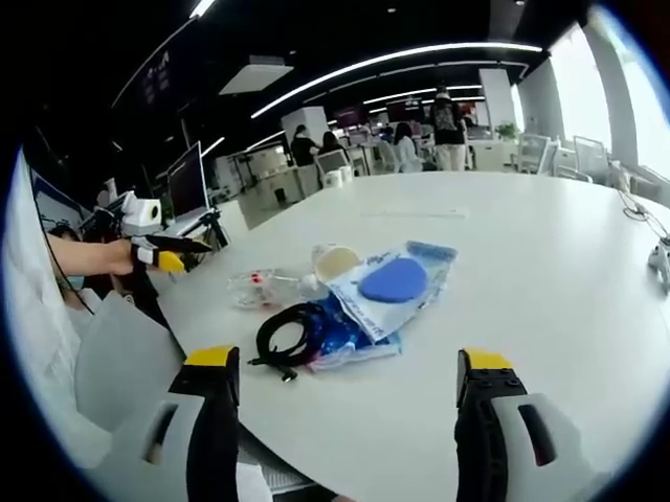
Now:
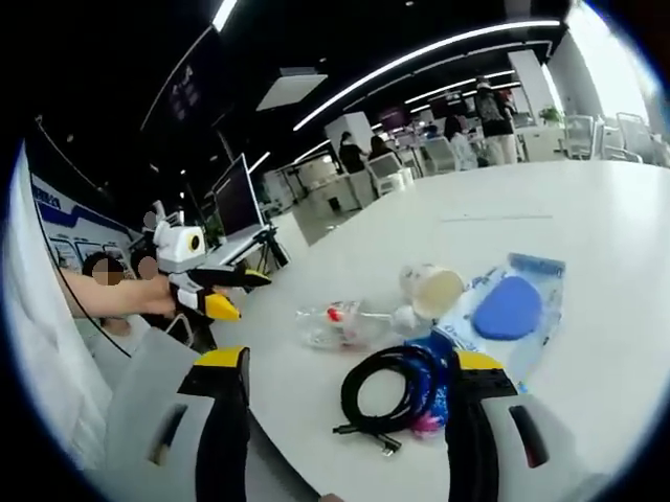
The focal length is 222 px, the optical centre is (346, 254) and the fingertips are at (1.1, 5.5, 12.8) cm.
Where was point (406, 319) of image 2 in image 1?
[310, 283]
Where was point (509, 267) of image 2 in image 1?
[404, 251]
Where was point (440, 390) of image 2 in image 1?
[328, 335]
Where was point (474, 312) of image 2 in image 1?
[362, 280]
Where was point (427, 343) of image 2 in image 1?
[325, 302]
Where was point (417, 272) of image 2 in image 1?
[322, 249]
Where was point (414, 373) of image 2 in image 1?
[310, 324]
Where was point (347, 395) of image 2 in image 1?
[261, 338]
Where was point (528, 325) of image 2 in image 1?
[408, 293]
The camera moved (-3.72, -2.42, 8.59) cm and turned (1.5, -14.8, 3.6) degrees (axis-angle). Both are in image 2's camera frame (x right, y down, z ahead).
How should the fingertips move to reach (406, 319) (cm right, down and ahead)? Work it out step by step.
Same point in image 1: (310, 283)
Lens distortion: too large to triangulate
Depth by eye ≈ 24.8 cm
Right of the camera ≈ 7.2 cm
Down from the camera ≈ 7.7 cm
Offset = (right, down, depth) − fingertips = (7.2, 7.7, 24.8) − (1.1, 5.5, 12.8) = (6.1, 2.2, 12.0) cm
If I closed now, would that point be between the fingertips? no
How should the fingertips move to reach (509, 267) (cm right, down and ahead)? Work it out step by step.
Same point in image 1: (404, 251)
Lens distortion: too large to triangulate
Depth by eye ≈ 25.8 cm
Right of the camera ≈ 23.7 cm
Down from the camera ≈ 1.8 cm
Offset = (right, down, depth) − fingertips = (23.7, 1.8, 25.8) − (1.1, 5.5, 12.8) = (22.6, -3.7, 13.0) cm
If I closed now, would that point be between the fingertips? no
